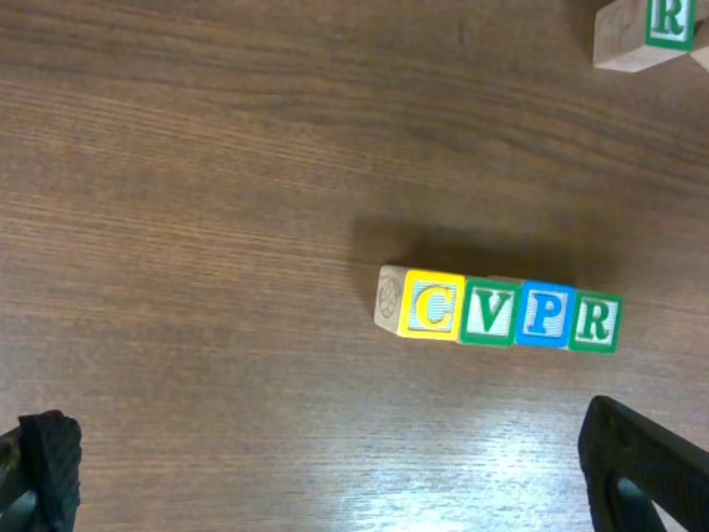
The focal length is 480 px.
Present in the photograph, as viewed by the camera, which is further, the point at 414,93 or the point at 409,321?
the point at 414,93

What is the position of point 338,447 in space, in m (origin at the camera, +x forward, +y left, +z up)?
(0.240, 0.008, -0.091)

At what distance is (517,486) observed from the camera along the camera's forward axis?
0.905ft

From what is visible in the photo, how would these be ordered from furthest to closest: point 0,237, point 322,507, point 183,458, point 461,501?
point 461,501 > point 322,507 > point 183,458 > point 0,237

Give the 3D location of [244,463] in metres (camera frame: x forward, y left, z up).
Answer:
(0.225, 0.053, -0.094)

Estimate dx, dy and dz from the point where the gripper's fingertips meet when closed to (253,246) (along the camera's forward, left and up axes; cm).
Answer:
(12.4, 3.8, 4.3)

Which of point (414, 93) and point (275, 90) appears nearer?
point (275, 90)

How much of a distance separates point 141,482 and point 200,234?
4.58 inches

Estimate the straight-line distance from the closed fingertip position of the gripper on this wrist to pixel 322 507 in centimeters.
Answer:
16.9

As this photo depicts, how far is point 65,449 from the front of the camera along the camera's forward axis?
0.280ft

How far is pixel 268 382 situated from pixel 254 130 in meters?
0.12

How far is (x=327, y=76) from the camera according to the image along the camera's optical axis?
228mm

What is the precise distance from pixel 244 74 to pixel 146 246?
0.09 metres

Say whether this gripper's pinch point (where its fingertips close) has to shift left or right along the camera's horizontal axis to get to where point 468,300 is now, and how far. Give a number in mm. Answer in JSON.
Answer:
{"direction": "right", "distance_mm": 60}

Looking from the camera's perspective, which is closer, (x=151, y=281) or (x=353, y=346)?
(x=151, y=281)

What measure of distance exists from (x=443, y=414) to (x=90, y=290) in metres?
0.18

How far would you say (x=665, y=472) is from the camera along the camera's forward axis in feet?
0.24

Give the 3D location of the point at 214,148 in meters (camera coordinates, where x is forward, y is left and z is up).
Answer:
(0.211, 0.063, 0.053)

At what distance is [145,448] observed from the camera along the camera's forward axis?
0.686 feet

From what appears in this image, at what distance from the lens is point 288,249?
8.84 inches

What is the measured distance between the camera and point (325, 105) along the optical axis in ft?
0.75

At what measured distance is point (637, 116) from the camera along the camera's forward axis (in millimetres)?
287

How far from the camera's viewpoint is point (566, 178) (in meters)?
0.27

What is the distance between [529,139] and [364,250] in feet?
0.36

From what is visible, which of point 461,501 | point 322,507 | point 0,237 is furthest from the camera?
point 461,501

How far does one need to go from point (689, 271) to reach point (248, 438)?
0.28 meters

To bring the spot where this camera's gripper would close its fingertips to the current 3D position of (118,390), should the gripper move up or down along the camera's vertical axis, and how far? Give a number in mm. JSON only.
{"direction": "down", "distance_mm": 21}
